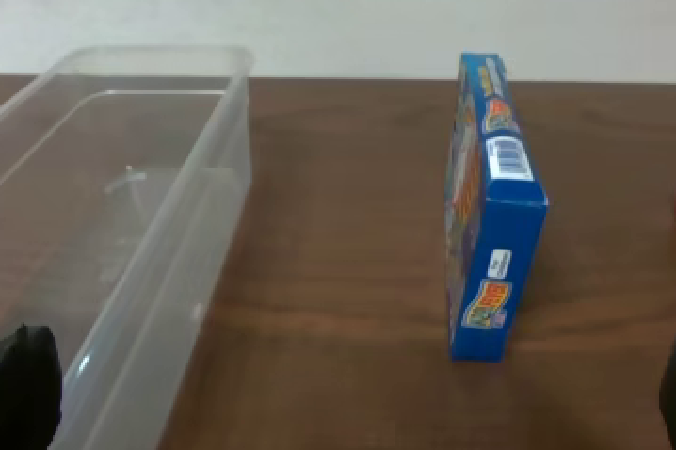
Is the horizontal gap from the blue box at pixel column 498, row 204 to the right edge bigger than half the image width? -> No.
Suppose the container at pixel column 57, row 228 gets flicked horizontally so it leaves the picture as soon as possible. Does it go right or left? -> Left.
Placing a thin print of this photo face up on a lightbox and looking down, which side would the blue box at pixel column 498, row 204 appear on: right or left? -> Right.
